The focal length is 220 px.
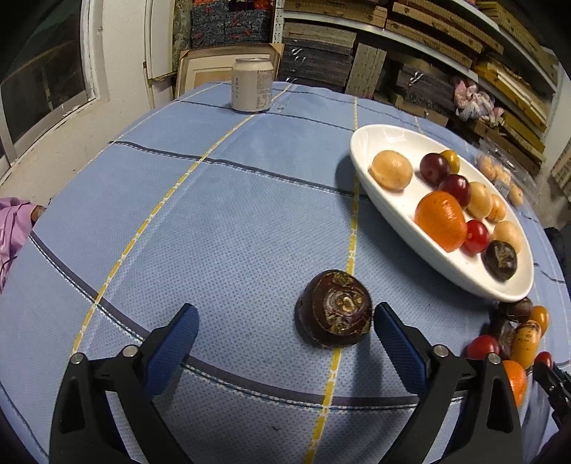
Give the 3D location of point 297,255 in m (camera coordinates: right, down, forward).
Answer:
(0.007, 0.008, 0.146)

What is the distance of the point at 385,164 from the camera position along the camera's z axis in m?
0.175

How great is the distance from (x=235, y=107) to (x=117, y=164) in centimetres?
19.8

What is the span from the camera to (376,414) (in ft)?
0.284

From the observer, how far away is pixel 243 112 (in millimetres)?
296

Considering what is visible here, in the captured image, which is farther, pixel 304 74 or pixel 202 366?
pixel 304 74

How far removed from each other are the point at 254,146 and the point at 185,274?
6.44 inches

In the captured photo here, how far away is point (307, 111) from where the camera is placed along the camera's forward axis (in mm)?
319

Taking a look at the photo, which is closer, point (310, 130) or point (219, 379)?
point (219, 379)

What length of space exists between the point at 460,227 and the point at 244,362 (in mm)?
164

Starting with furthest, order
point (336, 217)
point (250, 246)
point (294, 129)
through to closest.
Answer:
point (294, 129) → point (336, 217) → point (250, 246)

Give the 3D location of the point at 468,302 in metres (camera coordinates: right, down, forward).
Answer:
(0.152, 0.049, 0.132)

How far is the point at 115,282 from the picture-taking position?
11.6 cm

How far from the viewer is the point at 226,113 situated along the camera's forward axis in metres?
0.288

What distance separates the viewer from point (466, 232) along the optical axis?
123mm

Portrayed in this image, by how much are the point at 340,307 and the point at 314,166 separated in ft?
0.505

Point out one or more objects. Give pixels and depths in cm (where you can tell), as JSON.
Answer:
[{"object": "dark brown water chestnut", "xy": [335, 308]}, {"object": "pale drink can", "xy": [251, 86], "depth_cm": 25.7}]

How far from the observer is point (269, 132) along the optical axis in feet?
0.831
